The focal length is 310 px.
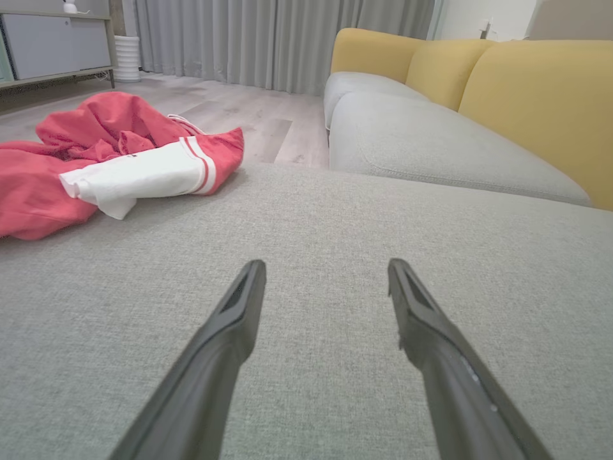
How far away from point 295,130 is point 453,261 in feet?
6.544

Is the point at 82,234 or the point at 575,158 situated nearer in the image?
the point at 82,234

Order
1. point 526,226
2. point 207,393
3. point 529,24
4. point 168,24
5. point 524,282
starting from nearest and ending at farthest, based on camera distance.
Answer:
1. point 207,393
2. point 524,282
3. point 526,226
4. point 529,24
5. point 168,24

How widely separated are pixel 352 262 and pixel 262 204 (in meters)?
0.120

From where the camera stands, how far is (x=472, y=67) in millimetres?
1479

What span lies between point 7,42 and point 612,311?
8.235 feet

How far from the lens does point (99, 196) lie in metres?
0.246

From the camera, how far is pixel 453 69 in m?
1.622

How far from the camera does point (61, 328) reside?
0.597 feet

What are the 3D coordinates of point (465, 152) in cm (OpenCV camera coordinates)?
(36.3, -17.8, 69.6)

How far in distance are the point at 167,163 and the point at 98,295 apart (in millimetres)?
141

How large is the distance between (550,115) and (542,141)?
0.077m

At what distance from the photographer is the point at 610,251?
0.311m

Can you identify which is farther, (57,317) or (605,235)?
(605,235)

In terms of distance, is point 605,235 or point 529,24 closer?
point 605,235

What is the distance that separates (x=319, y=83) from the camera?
137.97 inches

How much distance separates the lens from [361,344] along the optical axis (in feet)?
0.615

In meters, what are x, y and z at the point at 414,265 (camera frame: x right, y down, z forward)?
(0.090, 0.029, 0.252)

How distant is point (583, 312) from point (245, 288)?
275 mm

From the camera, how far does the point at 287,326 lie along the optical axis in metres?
0.194

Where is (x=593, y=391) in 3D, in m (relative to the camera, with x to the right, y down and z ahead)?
(0.177, 0.100, 0.171)

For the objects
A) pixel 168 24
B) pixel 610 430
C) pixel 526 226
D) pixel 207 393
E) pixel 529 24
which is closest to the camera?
pixel 207 393

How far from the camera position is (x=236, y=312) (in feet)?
0.263
